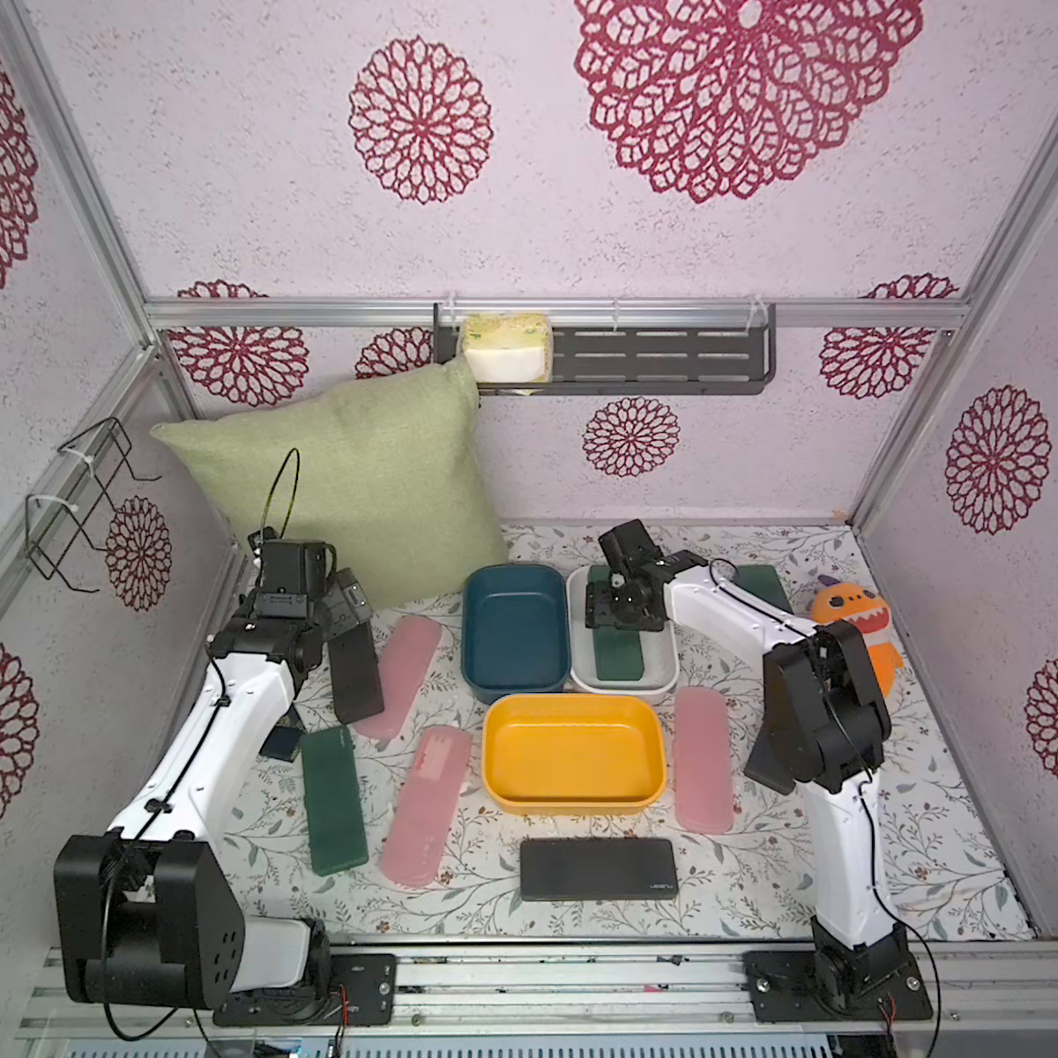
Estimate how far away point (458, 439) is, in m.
0.885
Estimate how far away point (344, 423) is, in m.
0.874
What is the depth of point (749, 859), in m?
0.857
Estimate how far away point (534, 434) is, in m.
1.144
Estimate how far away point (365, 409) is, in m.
0.875
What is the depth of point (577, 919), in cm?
80.8
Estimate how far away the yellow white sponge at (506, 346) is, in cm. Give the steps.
Physical span ≈ 12.2 cm
Edges: (463, 346), (549, 346)
Span in the image = 549 - 463 = 86 px
Focal length ≈ 660 px
Distance = focal length × physical span / span in the image = 660 × 12.2 / 86 = 93.6 cm
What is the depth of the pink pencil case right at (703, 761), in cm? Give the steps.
Physical span ≈ 22.4 cm
Edges: (703, 686), (703, 836)
Span in the image = 836 - 686 = 150 px
Distance = focal length × physical span / span in the image = 660 × 22.4 / 150 = 98.6 cm
